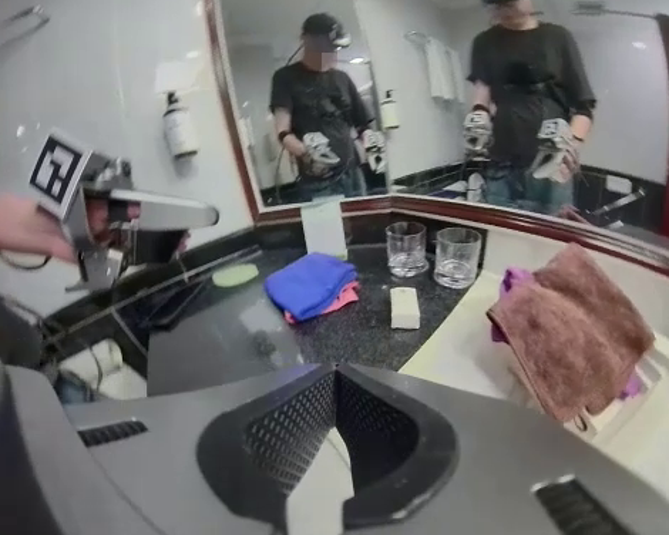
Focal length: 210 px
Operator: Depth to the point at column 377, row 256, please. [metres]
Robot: 0.515
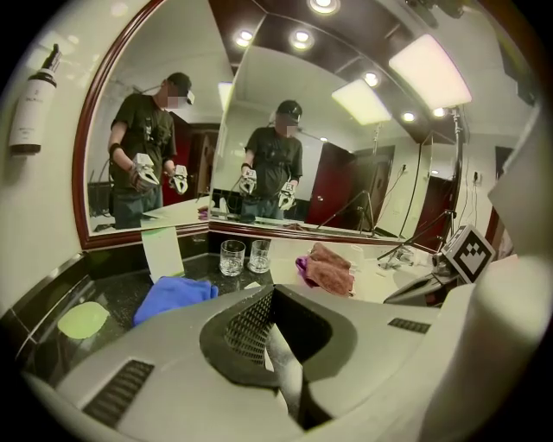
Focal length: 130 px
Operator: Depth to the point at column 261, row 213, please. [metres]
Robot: 1.103
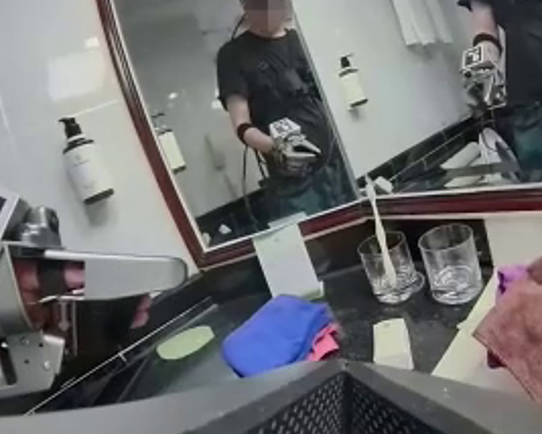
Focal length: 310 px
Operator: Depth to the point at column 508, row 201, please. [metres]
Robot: 0.318
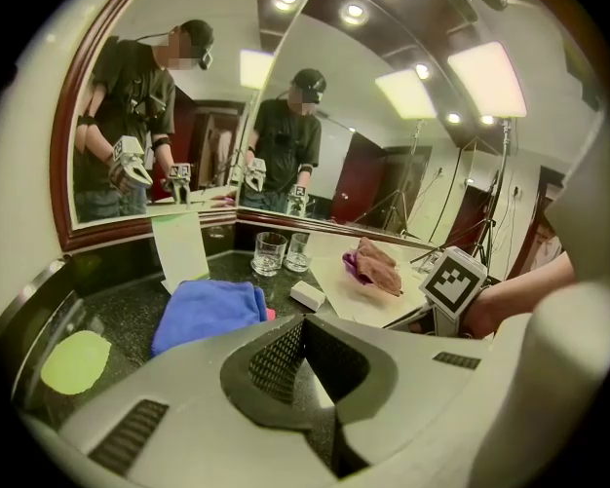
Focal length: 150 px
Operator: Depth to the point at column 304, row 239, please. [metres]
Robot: 0.458
